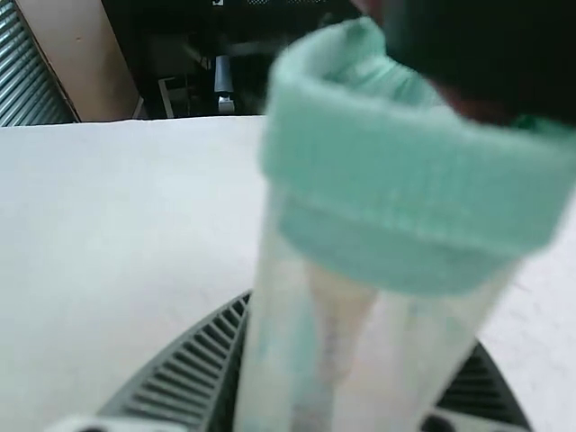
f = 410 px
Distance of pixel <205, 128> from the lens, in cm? 44.9 cm
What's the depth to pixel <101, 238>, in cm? 33.7 cm
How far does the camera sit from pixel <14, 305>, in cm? 29.5 cm
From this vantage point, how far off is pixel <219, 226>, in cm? 33.7 cm
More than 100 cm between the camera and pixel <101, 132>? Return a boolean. False
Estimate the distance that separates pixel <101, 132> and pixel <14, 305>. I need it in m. 0.230 m
